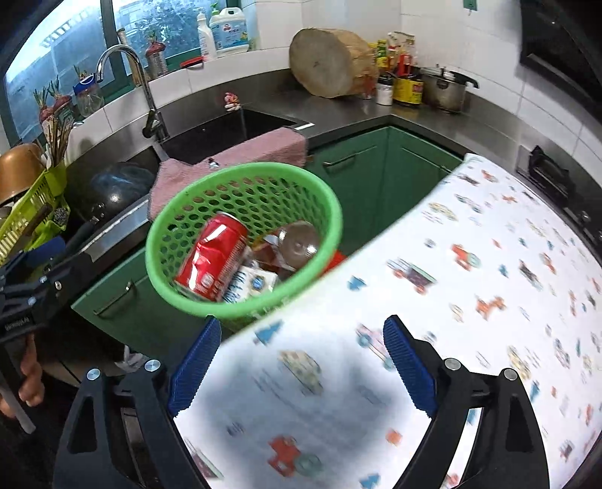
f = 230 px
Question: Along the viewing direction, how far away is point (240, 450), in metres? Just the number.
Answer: 0.137

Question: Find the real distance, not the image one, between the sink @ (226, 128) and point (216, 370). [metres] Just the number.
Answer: 0.802

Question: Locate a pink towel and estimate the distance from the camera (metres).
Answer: (233, 158), 0.441 m

